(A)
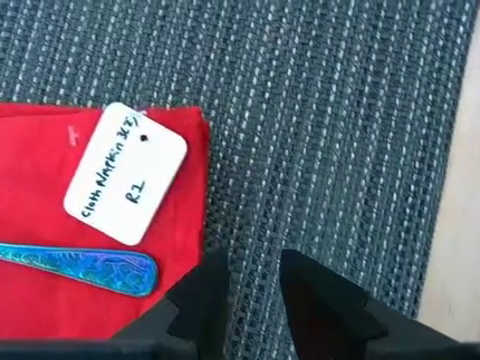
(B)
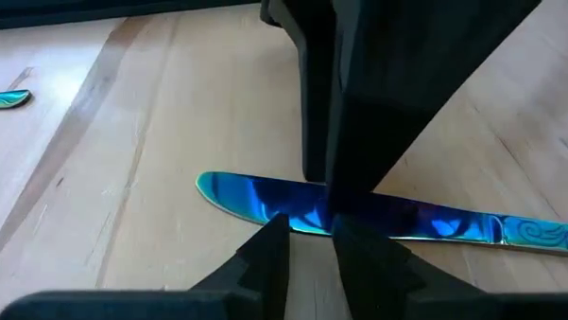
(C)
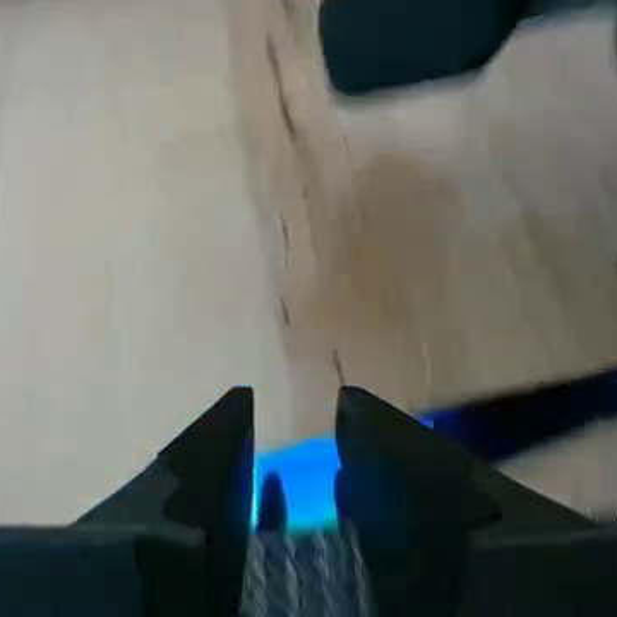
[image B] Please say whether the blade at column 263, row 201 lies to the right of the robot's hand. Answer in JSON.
{"value": false}
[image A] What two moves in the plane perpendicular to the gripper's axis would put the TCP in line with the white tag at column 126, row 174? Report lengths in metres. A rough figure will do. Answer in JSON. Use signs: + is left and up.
{"left_m": 0.05, "up_m": 0.02}
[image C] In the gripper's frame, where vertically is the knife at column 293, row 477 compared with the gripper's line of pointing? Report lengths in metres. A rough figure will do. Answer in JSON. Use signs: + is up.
{"up_m": -0.03}
